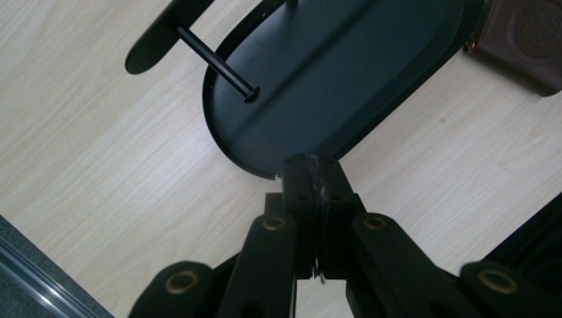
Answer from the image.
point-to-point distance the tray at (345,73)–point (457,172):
16.2 centimeters
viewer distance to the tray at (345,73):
29.0 centimeters
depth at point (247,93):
11.2 centimeters
